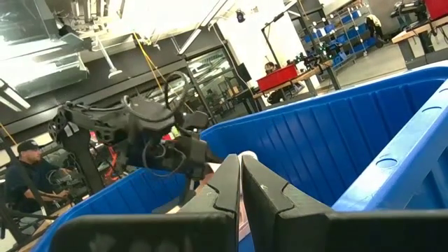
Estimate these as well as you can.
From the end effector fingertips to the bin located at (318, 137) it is 289 millimeters.
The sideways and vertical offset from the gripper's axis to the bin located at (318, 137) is 141 millimeters to the right and 91 millimeters down.
